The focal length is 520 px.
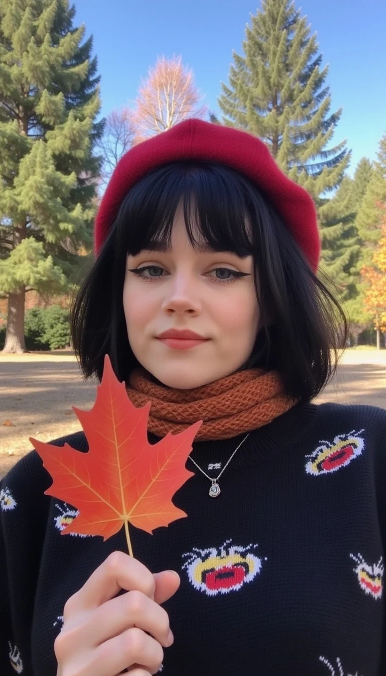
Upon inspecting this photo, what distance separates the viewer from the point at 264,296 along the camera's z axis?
52.6 inches

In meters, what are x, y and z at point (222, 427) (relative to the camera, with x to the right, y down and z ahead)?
(0.07, 0.22, 1.26)

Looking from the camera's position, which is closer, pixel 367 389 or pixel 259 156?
pixel 259 156

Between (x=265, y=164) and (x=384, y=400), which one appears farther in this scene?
(x=384, y=400)

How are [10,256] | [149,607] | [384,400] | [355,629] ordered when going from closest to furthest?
[149,607], [355,629], [384,400], [10,256]

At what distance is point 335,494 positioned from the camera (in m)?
1.16

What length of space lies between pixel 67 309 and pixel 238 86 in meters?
14.7

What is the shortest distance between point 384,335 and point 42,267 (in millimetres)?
24484

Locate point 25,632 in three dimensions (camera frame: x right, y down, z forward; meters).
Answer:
(-0.41, 0.72, 1.25)

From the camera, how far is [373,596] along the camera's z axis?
41.8 inches

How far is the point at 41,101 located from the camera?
17.6 m

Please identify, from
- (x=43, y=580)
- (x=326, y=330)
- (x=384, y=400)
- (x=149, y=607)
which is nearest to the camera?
(x=149, y=607)

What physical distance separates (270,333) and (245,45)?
1167 inches

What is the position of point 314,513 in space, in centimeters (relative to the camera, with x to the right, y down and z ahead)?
(27, 39, 114)

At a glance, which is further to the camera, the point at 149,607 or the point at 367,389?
the point at 367,389

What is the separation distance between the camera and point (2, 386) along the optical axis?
844cm

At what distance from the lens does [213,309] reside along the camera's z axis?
3.95 feet

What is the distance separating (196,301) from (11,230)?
18.9m

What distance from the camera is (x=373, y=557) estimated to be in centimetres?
109

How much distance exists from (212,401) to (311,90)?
29421 mm

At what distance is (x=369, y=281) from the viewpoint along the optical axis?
93.8 ft

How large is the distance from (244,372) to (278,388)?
5.2 inches

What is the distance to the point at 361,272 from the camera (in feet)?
92.6
